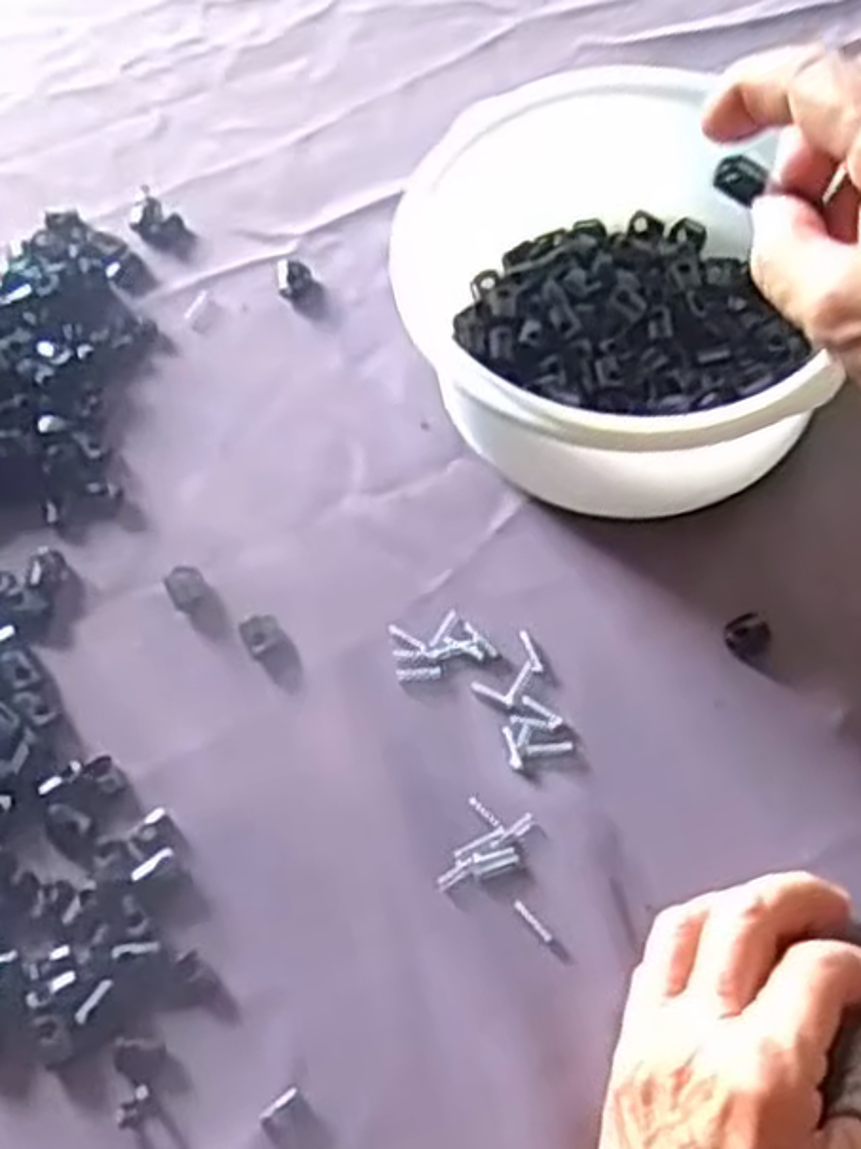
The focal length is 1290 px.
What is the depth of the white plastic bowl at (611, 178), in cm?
47.3
